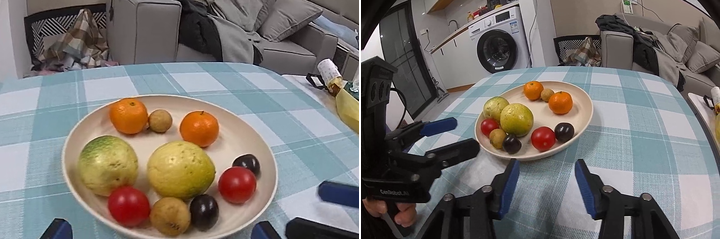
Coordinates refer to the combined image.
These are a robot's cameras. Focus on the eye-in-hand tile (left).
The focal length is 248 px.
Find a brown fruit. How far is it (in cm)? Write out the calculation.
Pixel: (170, 221)
Endpoints: (149, 217), (190, 217)
Apparent size = 190 − 149 = 41 px
Physical size ≈ 2.8 cm
Distance from the camera = focal length × physical size / apparent size = 248 × 2.8 / 41 = 16.9 cm
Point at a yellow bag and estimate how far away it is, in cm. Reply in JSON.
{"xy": [355, 111], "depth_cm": 48.9}
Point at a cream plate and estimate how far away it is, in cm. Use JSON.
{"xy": [267, 159], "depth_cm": 22.5}
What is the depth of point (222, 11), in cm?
105.4
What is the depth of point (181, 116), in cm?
29.3
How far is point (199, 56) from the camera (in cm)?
98.3
